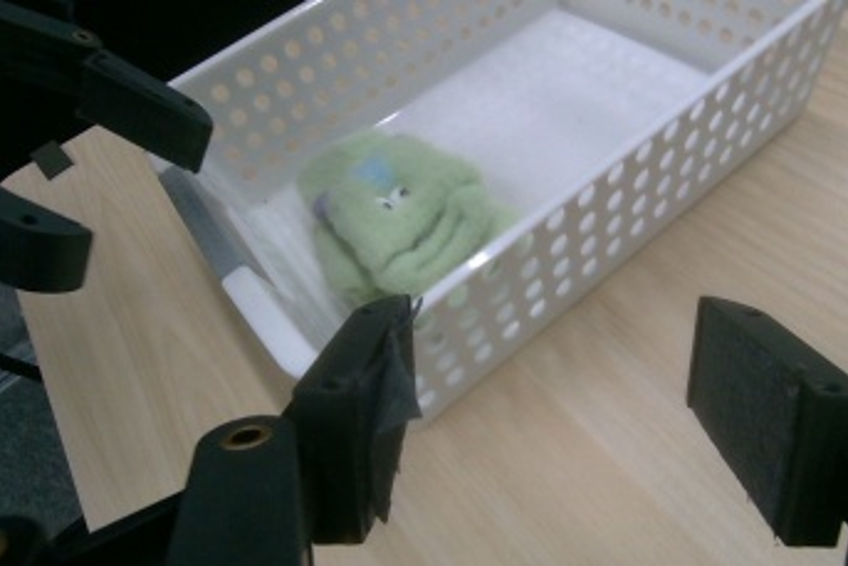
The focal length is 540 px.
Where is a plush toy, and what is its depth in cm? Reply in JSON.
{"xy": [404, 208], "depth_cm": 23.9}
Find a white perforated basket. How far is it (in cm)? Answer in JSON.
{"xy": [606, 100], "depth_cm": 31.9}
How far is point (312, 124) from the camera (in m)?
0.323
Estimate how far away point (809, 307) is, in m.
0.229
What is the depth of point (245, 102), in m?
0.291
